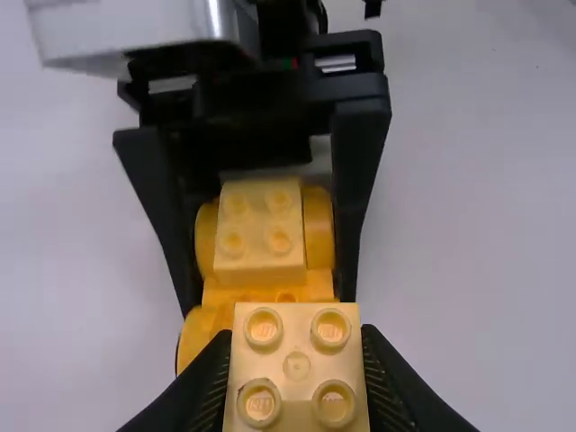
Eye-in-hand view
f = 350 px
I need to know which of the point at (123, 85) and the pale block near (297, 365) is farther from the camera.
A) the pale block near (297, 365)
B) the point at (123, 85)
B
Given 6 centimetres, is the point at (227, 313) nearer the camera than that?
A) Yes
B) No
B
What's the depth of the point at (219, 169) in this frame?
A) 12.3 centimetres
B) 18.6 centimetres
B
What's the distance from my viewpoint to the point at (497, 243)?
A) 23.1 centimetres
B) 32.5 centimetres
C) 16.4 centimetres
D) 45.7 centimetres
C
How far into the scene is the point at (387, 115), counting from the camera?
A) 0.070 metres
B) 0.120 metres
B
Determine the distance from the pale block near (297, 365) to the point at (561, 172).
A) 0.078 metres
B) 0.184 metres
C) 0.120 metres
B
